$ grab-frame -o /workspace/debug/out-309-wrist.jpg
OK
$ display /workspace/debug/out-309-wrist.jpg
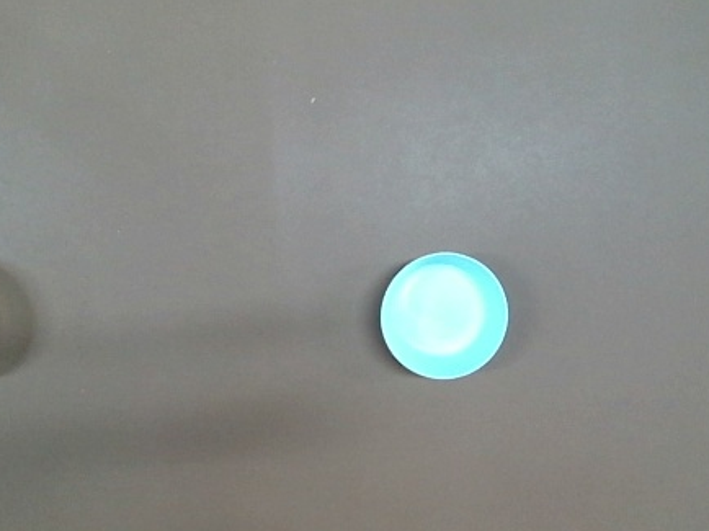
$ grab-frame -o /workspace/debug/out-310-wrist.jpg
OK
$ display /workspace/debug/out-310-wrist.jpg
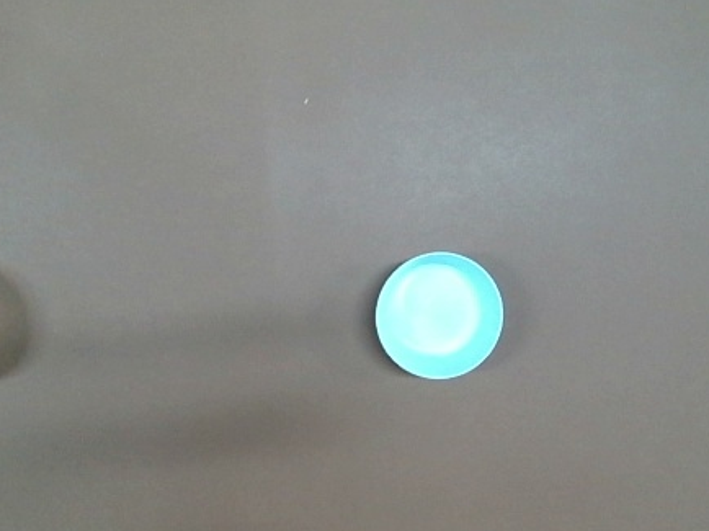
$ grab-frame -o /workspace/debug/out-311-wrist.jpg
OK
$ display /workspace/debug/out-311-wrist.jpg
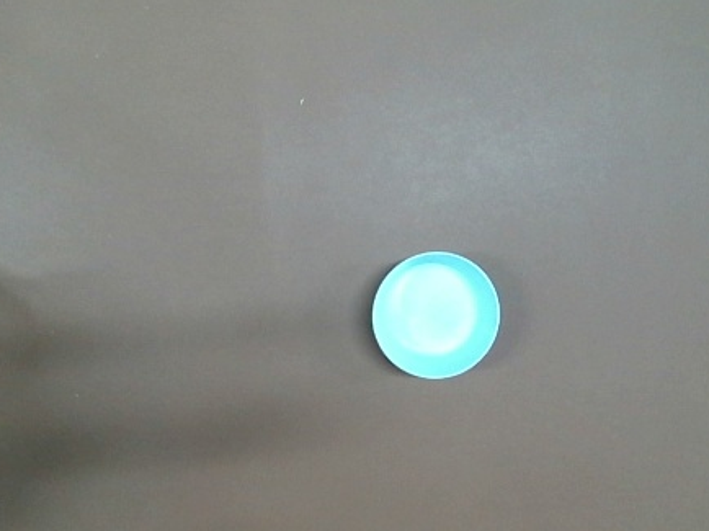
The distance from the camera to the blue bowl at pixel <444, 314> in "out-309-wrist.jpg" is 62.0 centimeters.
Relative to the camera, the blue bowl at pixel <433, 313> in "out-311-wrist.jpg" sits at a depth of 62.0 centimeters.
